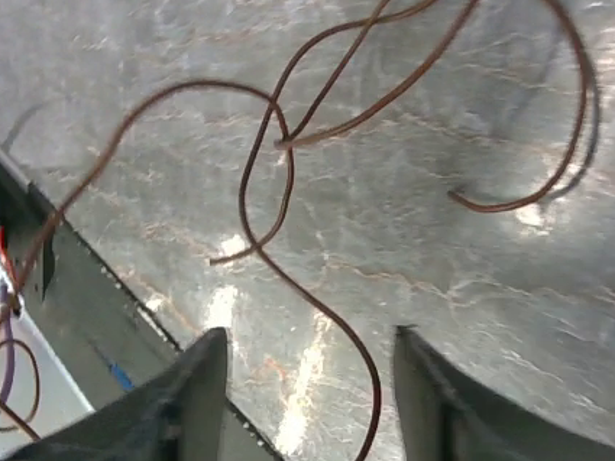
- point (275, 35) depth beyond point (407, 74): 0.04 m
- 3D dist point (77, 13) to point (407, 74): 0.23 m
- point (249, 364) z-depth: 0.25 m
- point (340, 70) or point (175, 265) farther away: point (175, 265)
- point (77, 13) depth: 0.32 m
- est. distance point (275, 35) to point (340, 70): 0.03 m
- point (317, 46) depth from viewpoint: 0.19 m
